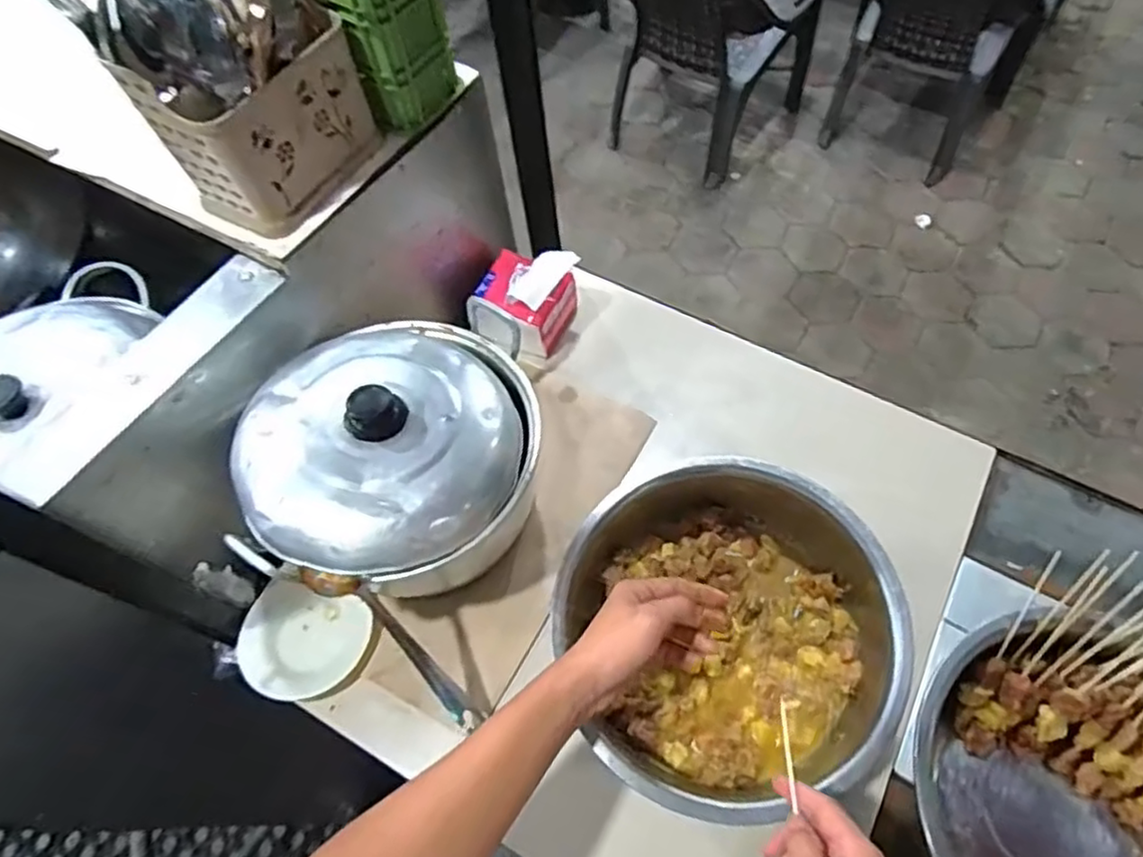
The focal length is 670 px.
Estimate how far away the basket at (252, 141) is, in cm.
56.0
